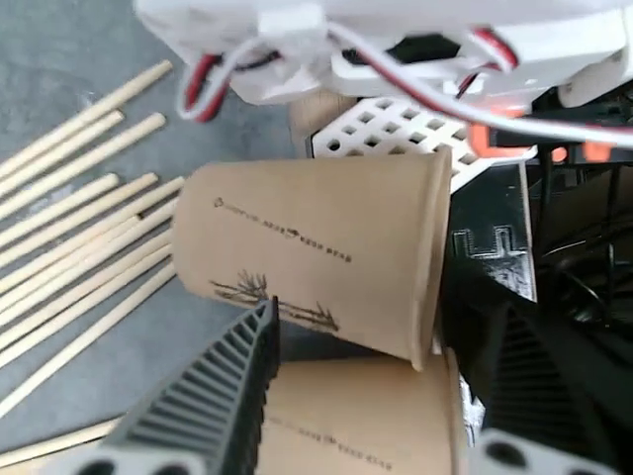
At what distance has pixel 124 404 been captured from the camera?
0.217m

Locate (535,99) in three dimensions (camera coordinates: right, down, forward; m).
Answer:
(0.079, -0.050, 0.161)

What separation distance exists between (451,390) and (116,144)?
0.593ft

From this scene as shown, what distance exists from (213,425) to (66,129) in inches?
7.33

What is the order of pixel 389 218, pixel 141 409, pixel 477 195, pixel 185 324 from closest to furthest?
pixel 141 409
pixel 389 218
pixel 477 195
pixel 185 324

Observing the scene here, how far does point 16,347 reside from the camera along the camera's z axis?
221 millimetres

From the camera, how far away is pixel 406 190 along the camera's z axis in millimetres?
126

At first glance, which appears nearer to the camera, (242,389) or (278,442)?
(242,389)

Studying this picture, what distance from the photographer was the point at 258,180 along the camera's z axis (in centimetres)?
14.9

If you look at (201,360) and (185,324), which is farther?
(185,324)

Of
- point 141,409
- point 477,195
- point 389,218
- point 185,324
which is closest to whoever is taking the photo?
point 141,409

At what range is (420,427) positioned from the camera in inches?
5.30

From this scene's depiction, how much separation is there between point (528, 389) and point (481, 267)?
0.355ft

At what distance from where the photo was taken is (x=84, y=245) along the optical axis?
0.710 ft

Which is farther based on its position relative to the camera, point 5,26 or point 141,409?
point 5,26

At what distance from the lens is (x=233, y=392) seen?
0.304 feet

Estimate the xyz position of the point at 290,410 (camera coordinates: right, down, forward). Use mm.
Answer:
(-8, 56, 146)

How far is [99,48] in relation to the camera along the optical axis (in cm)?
21.6

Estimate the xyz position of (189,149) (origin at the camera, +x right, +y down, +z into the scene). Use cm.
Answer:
(-5.9, -4.2, 21.1)

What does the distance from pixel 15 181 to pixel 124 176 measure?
5.6 centimetres

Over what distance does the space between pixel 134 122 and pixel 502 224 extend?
0.175 m

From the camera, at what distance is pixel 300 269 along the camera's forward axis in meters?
0.139

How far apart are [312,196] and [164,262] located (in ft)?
0.348
